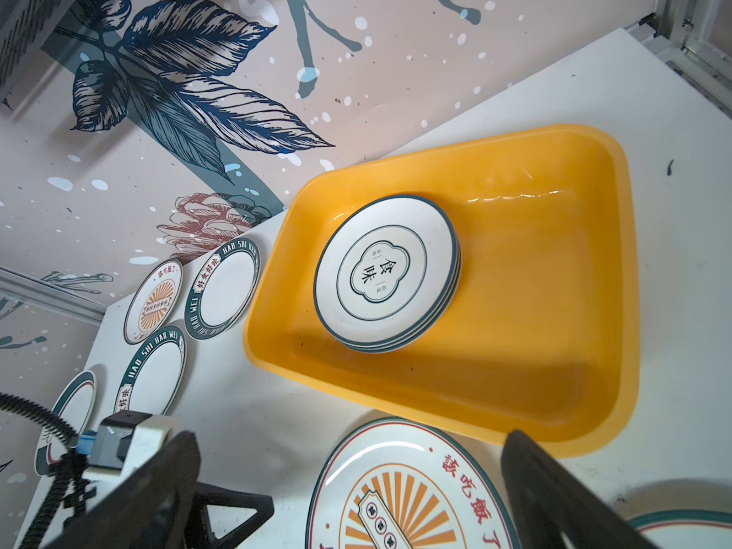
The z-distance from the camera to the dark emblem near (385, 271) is 35.6cm.
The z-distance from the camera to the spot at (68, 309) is 73.2cm.
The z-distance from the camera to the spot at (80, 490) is 21.0cm.
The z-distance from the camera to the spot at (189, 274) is 61.9cm.
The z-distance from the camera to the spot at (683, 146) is 28.5cm.
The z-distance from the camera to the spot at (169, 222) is 58.4cm.
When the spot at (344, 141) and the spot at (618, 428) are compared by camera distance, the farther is the spot at (344, 141).
